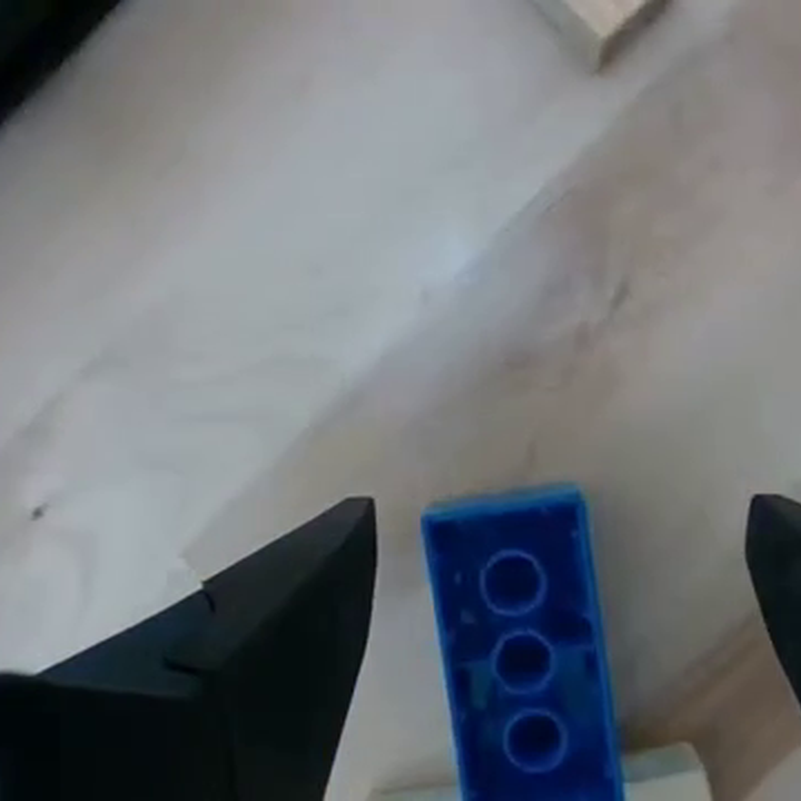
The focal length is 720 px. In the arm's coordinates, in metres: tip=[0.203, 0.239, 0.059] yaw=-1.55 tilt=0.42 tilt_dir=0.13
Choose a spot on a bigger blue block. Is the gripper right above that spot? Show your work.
Bigger blue block: pixel (510, 541)
Spot straight below the gripper: (554, 513)
Gap right in the picture ≈ -0.009 m
Gap up in the picture ≈ -0.006 m
Picture right, in the arm's axes = (cos(yaw), sin(yaw)) = (cos(-1.55), sin(-1.55)) = (0.021, -1.000)
Picture up, in the arm's axes = (-sin(yaw), cos(yaw)) = (1.000, 0.021)
Move = gap right × picture right + gap up × picture up = -0.009 × (0.021, -1.000) + (-0.006) × (1.000, 0.021) = (-0.006, 0.009) m
Goal = tip + move = (0.203, 0.239) + (-0.006, 0.009) = (0.197, 0.248) m
Length of the move = √((-0.006)² + 0.009²) = 0.011 m
Lined up (within 0.02 m)? 0.011 < 0.02, so yes
